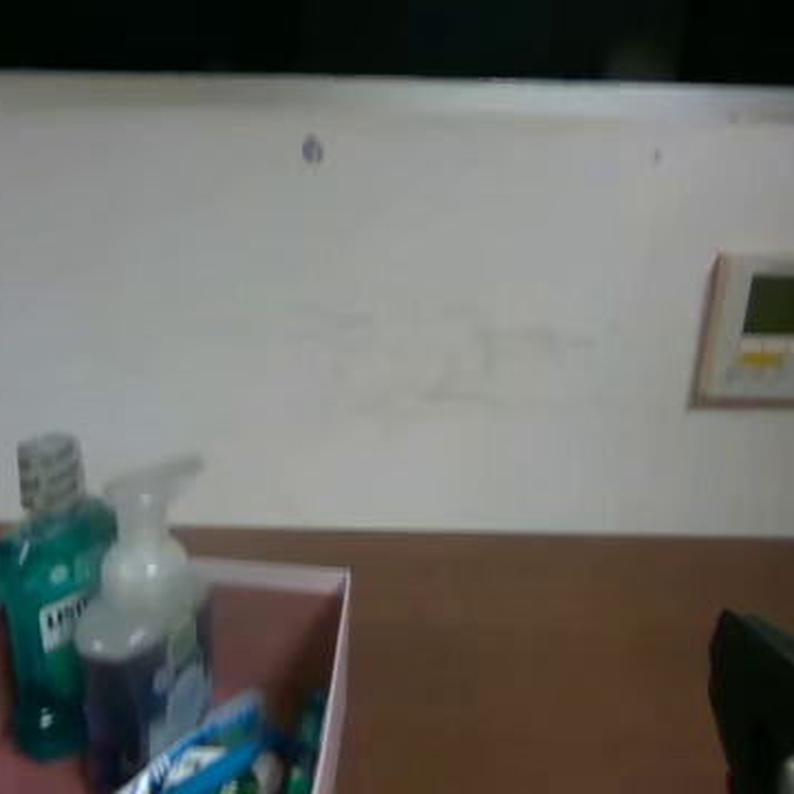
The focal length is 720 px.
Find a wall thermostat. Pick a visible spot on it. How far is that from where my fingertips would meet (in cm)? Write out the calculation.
Where the fingertips would meet: at (329, 657), depth ≈ 9.5 cm
Wall thermostat: at (786, 298), depth ≈ 59.4 cm
Ahead = object depth − fingertip depth = 59.4 − 9.5 = 49.9 cm
Right of the fingertips ≈ 38.1 cm
Down from the fingertips ≈ -11.5 cm
Total distance = √(ahead² + right² + down²) = √(49.9² + 38.1² + (-11.5)²) = 63.8 cm
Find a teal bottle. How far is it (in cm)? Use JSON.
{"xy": [45, 561], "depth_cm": 36.4}
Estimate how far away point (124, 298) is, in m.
0.620
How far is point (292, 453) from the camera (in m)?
0.661
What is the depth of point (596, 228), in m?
0.599
